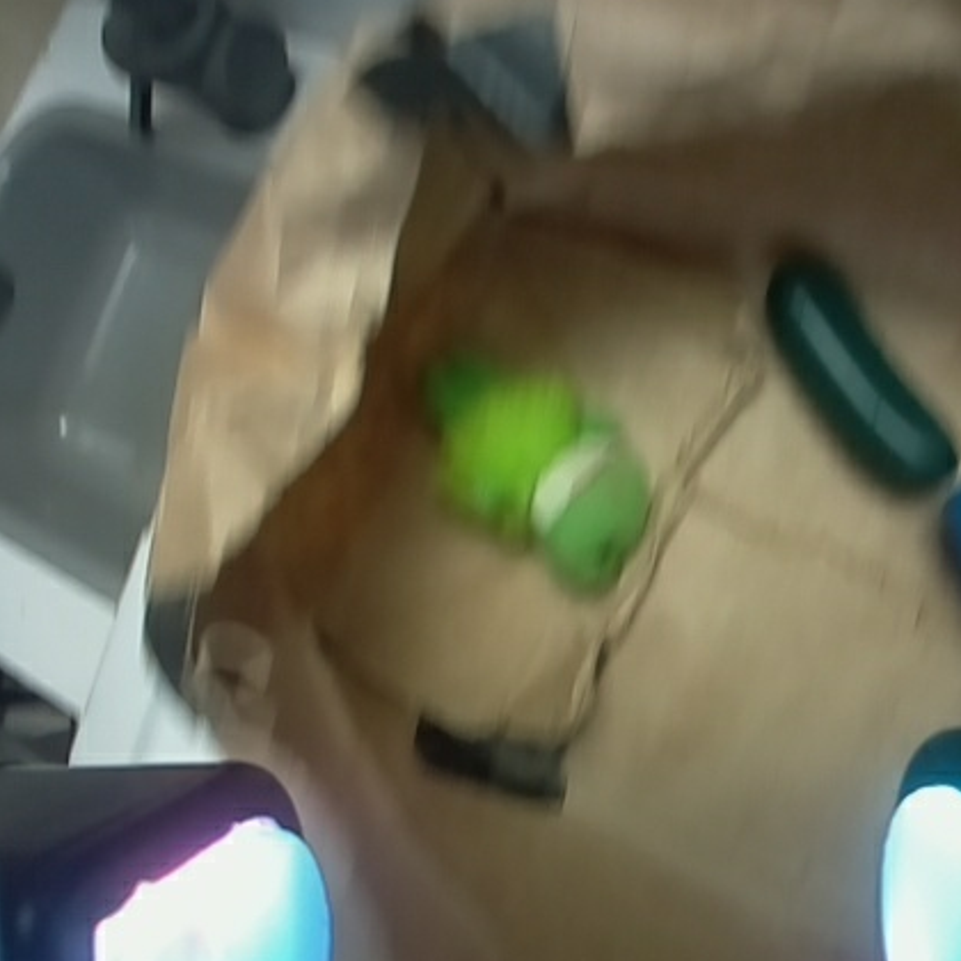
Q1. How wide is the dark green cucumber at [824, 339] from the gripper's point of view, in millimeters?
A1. ~22 millimeters

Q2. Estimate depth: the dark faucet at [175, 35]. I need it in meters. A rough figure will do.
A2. ~0.25 meters

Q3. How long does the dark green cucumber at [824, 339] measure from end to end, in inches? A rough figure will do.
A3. ~3 inches

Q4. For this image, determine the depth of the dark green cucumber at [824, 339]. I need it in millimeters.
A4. ~204 millimeters

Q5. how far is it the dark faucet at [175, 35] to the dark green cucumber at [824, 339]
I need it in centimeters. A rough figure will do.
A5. ~25 centimeters

